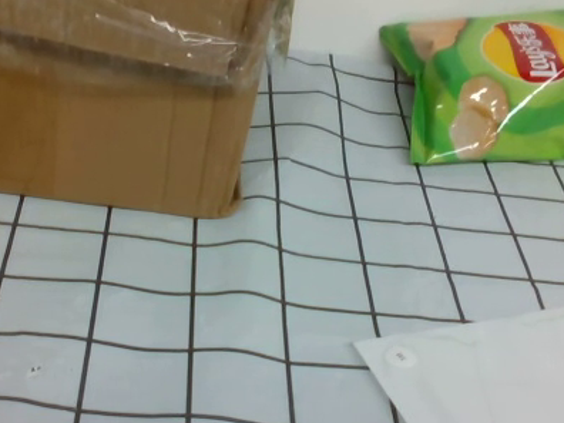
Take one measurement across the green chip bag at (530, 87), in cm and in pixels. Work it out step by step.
Actual span ≈ 9.9 cm
Edges: (524, 13), (536, 159)
Span in pixels = √((536 - 524)² + (159 - 13)²) = 146 px
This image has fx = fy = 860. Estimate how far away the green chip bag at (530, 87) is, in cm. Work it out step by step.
Depth = focal length · actual span / span in pixels = 860 · 9.9 / 146 = 58.3 cm
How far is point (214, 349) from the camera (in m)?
0.41
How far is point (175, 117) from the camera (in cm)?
42.9
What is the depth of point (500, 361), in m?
0.44
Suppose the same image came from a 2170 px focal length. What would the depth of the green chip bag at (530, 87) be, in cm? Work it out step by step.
Depth = focal length · actual span / span in pixels = 2170 · 9.9 / 146 = 147.1 cm
